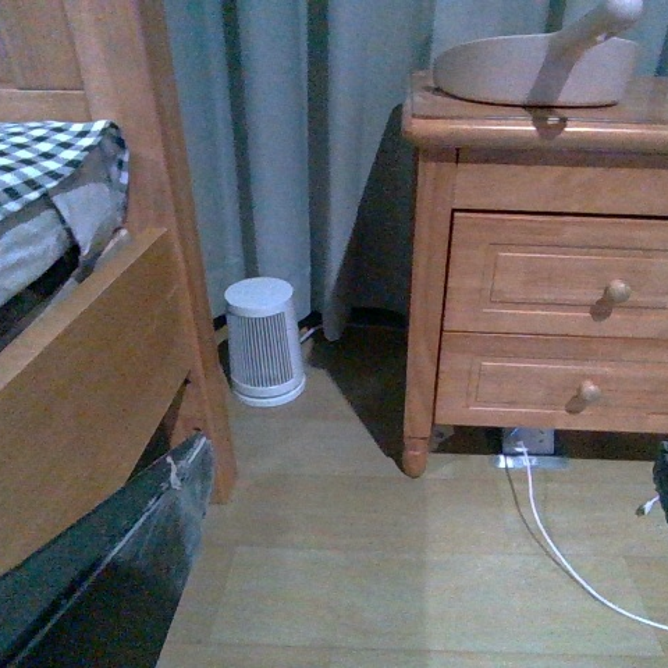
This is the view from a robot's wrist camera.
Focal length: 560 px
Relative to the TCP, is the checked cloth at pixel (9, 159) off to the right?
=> nope
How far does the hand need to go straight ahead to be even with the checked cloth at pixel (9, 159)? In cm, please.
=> 33.1 centimetres
